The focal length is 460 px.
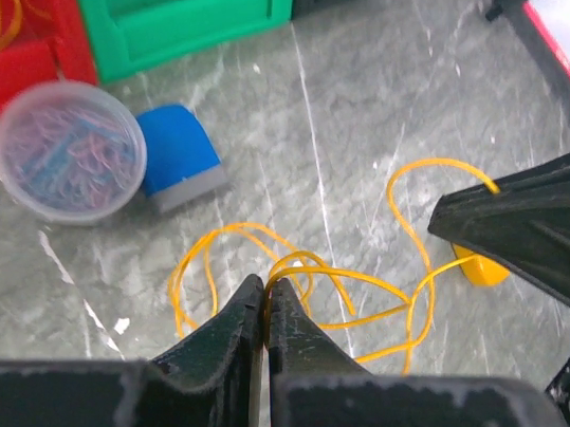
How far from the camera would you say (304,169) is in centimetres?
30.7

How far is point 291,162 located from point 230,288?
9.2 cm

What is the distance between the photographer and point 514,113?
41.6 cm

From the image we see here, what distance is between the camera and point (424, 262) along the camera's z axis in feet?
1.130

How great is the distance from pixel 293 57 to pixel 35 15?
156mm

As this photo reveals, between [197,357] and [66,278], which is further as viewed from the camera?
[66,278]

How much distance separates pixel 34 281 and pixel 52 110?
88 mm

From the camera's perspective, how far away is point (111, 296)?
0.797 feet

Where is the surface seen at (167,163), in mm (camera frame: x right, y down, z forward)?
(-62, -26, 244)

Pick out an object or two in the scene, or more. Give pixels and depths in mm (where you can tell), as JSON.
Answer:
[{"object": "thin yellow-orange cable", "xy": [337, 283]}, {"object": "blue block", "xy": [180, 155], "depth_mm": 248}]

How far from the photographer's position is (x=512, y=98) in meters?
0.416

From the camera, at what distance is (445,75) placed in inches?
14.98

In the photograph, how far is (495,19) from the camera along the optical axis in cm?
40.2

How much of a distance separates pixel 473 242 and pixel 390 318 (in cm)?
16.0

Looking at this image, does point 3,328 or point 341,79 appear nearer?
point 3,328

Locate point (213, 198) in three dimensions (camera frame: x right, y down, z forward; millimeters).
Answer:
(-43, -9, 276)

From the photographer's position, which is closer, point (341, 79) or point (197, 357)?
point (197, 357)

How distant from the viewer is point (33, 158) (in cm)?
19.6
